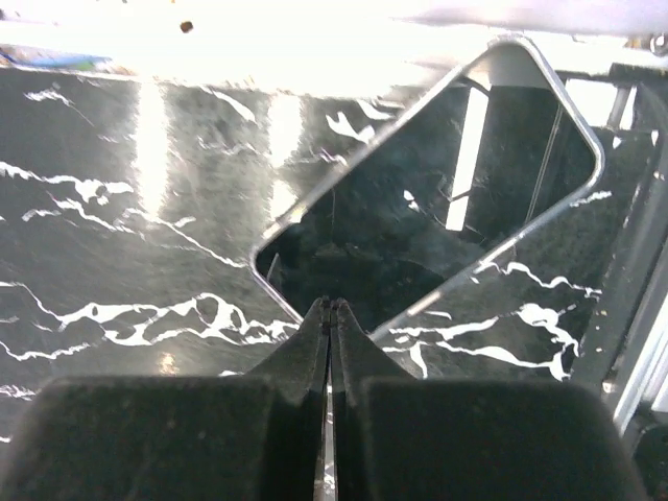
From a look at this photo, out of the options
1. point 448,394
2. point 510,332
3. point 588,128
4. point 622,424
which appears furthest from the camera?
point 622,424

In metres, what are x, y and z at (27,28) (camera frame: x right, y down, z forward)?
(-0.127, -0.093, 0.167)

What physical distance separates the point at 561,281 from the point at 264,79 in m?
0.167

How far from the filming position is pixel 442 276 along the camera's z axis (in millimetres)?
200

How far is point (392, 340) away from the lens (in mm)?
215

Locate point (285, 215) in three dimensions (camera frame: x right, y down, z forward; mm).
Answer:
(-23, -18, 192)

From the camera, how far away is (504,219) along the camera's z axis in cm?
18.4

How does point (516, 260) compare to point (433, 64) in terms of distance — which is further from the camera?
point (516, 260)

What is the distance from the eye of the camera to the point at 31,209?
0.197 meters

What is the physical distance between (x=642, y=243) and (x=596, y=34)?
4.11 inches

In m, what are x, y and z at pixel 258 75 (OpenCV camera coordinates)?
(-0.032, -0.075, 0.172)

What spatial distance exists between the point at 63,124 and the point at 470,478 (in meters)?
0.215

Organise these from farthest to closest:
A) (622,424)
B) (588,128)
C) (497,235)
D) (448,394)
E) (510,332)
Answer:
(622,424) → (510,332) → (497,235) → (588,128) → (448,394)

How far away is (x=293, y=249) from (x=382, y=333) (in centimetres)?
6.3

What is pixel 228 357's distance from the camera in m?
0.222

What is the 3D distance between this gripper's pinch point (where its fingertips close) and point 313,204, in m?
0.060

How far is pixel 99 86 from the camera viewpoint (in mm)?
176

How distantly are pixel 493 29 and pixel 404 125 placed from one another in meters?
0.058

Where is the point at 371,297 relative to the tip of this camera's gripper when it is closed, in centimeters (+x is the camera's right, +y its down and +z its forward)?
(2.0, 0.2, 5.5)

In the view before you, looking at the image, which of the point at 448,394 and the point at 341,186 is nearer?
the point at 448,394

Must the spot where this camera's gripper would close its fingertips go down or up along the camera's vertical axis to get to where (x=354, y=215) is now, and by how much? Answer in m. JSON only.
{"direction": "up", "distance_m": 0.038}

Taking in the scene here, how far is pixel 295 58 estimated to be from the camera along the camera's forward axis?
167mm

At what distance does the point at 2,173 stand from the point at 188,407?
0.725 ft

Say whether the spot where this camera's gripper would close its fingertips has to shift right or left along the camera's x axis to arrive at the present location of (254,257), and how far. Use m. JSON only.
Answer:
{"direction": "left", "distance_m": 0.038}

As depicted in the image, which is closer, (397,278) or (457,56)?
(457,56)

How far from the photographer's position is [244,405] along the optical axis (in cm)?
3.3

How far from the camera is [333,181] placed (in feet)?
0.609
